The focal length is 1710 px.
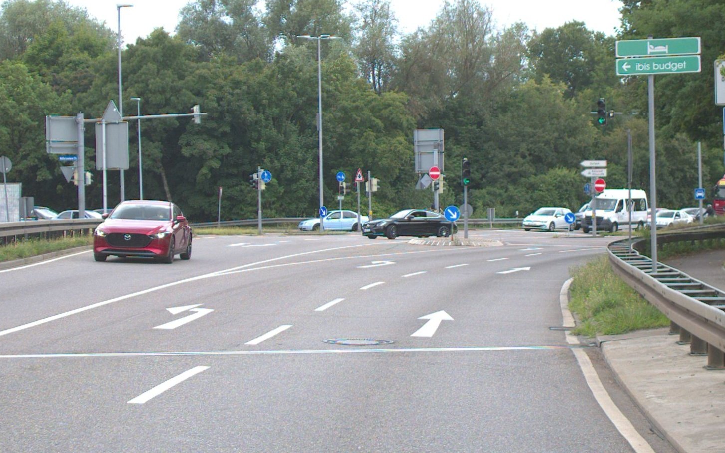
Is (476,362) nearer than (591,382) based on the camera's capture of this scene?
No

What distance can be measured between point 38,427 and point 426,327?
409 inches

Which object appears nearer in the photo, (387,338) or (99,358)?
(99,358)

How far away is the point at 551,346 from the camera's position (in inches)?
743

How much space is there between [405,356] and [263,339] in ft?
6.91

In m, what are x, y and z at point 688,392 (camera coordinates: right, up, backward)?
(2.59, -1.31, -13.65)

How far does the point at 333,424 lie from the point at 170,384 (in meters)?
2.74

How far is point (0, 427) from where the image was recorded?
1103 cm

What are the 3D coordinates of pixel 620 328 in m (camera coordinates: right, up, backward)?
(2.96, -1.17, -19.67)

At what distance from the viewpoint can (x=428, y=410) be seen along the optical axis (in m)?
12.7

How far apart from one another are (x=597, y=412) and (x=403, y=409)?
144 centimetres

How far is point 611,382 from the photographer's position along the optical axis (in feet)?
49.1

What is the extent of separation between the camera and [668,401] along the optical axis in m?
13.1

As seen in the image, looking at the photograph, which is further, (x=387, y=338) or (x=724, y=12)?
(x=724, y=12)

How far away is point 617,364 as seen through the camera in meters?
16.7

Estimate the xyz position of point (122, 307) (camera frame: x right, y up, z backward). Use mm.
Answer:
(-3290, -1105, -23271)

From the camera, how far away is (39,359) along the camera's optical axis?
615 inches

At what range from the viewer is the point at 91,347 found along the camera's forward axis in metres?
17.1

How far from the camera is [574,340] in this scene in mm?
19543

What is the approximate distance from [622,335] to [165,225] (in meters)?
21.2

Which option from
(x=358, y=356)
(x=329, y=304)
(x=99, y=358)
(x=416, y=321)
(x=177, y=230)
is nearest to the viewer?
(x=99, y=358)

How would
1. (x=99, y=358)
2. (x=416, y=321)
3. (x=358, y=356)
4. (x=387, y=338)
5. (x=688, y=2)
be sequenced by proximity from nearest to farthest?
(x=99, y=358) < (x=358, y=356) < (x=387, y=338) < (x=416, y=321) < (x=688, y=2)

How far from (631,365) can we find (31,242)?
82.6ft
